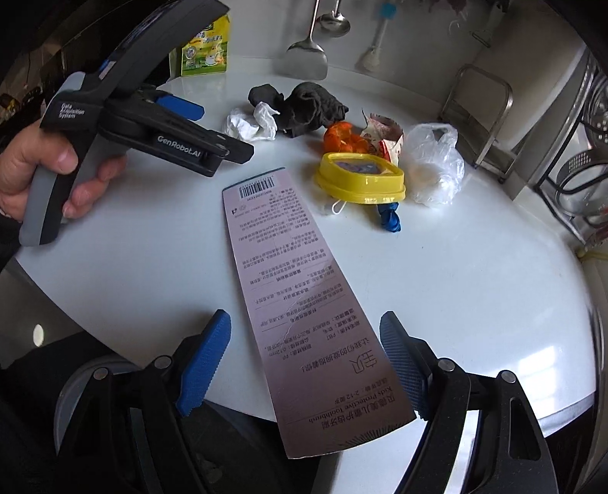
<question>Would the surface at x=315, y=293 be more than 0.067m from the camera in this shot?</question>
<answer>yes</answer>
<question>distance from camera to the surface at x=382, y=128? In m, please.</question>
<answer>0.248m</answer>
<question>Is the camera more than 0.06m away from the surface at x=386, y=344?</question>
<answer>yes</answer>
